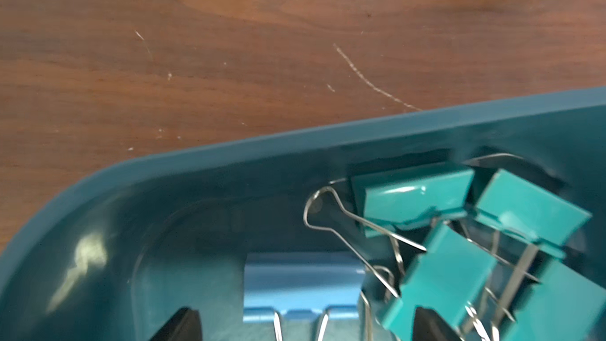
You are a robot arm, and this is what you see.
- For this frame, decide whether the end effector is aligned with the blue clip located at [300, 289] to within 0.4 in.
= no
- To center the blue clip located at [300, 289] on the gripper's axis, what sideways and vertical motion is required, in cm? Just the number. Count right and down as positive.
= -0.1, 2.2
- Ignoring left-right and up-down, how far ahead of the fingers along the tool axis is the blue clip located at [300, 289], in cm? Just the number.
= 2.4
